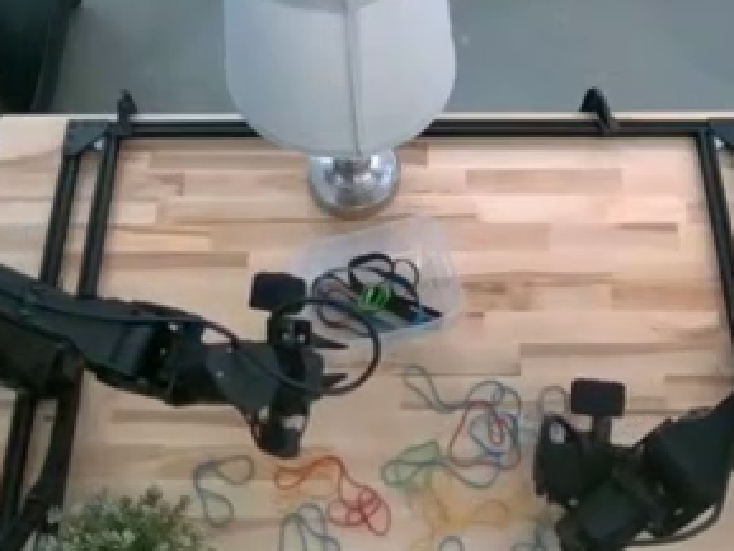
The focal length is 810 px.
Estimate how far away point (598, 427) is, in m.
0.875
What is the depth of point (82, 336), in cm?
70.4
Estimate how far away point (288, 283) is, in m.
0.817
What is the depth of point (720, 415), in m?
0.694
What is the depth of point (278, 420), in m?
0.837
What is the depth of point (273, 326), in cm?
83.6
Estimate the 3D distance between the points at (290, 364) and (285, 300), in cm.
7.5
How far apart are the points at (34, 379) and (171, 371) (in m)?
0.279
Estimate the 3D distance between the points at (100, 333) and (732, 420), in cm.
55.1
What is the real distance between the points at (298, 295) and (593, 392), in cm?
33.3
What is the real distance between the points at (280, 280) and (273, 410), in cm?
13.5
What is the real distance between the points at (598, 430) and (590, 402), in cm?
3.4
